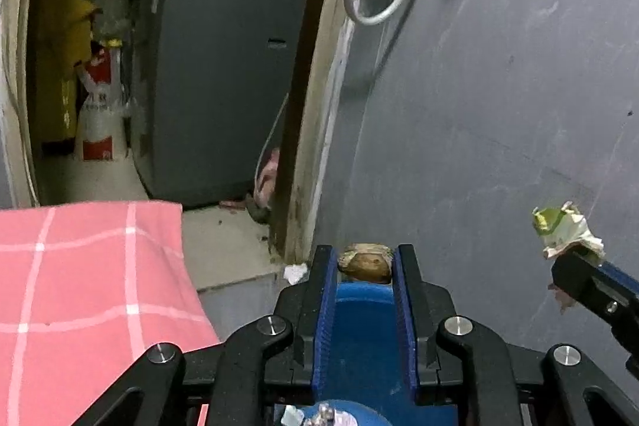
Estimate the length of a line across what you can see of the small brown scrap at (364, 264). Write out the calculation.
Actual span ≈ 1.4 cm
Endpoints: (363, 281), (366, 242)
Span in pixels = √((366 - 363)² + (281 - 242)²) = 39 px
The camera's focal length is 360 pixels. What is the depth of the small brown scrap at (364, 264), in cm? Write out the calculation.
Depth = focal length × actual span / span in pixels = 360 × 1.4 / 39 = 12.9 cm
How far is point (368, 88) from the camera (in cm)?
91.3
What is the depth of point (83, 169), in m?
1.199
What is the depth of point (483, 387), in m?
0.058
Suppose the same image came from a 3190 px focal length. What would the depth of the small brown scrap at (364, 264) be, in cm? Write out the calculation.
Depth = focal length × actual span / span in pixels = 3190 × 1.4 / 39 = 114.5 cm
